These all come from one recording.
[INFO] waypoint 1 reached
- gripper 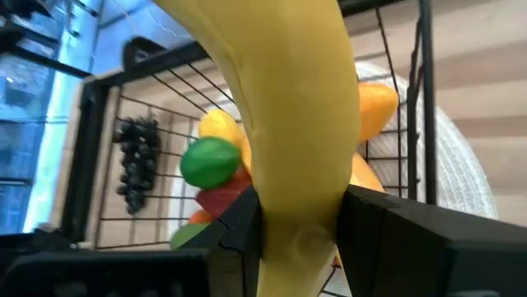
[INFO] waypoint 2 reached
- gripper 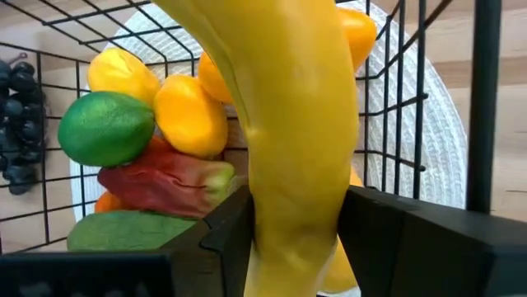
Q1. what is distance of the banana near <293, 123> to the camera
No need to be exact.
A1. about 78 mm

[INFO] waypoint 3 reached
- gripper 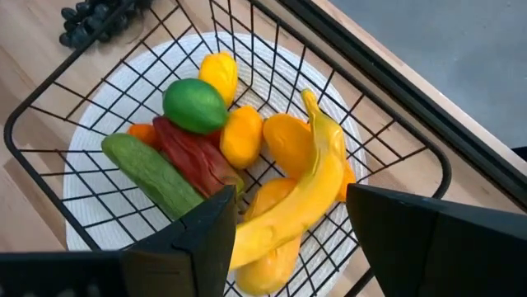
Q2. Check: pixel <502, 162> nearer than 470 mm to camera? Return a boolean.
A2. true

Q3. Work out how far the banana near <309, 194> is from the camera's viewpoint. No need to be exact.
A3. about 220 mm

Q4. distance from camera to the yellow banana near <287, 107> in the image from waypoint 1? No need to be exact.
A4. about 75 mm

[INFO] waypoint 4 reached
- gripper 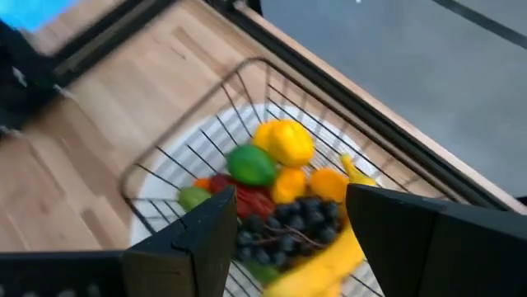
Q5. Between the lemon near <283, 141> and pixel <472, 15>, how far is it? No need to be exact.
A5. about 1774 mm

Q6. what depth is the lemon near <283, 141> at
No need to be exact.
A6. about 333 mm

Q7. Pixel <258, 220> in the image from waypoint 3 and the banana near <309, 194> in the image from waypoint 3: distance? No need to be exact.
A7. about 48 mm

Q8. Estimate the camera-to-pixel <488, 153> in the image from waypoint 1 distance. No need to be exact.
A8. about 208 mm

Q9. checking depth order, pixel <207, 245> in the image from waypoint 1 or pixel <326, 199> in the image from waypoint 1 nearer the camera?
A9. pixel <207, 245> in the image from waypoint 1

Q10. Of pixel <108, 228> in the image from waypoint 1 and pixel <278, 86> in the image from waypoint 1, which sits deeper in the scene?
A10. pixel <108, 228> in the image from waypoint 1

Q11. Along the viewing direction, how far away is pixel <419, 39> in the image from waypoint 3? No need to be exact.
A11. about 1214 mm

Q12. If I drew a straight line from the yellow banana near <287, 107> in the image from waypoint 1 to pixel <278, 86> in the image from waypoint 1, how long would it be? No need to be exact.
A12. about 6 mm

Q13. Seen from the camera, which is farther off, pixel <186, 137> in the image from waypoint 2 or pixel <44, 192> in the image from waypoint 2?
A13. pixel <44, 192> in the image from waypoint 2

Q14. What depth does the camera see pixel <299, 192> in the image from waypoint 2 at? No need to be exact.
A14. about 86 mm

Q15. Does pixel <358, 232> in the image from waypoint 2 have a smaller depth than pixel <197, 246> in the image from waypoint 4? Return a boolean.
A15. false

